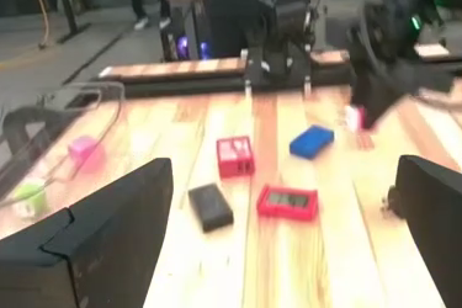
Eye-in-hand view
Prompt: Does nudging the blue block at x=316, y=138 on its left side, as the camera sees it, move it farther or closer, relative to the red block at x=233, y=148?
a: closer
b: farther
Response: b

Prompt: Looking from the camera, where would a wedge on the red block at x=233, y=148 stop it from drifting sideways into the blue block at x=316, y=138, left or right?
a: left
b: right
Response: b

